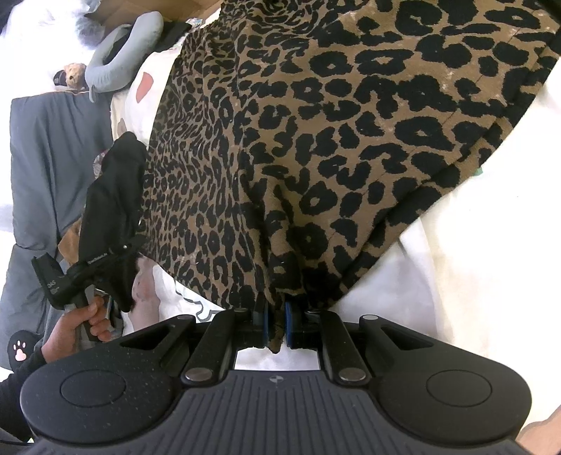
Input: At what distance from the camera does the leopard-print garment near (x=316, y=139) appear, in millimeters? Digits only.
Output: 144
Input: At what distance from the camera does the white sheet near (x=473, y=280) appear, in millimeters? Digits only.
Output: 87
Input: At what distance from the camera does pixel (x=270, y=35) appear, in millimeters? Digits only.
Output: 198
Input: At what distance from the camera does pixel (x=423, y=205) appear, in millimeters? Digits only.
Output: 104
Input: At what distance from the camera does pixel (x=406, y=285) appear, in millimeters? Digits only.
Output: 110
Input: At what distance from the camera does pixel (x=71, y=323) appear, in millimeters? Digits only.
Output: 273
